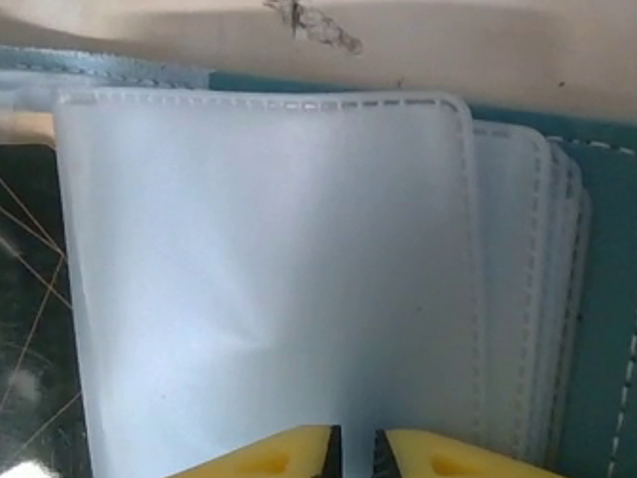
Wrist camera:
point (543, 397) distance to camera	3.4 inches
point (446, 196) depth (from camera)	3.3 inches
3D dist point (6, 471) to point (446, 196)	3.0 inches
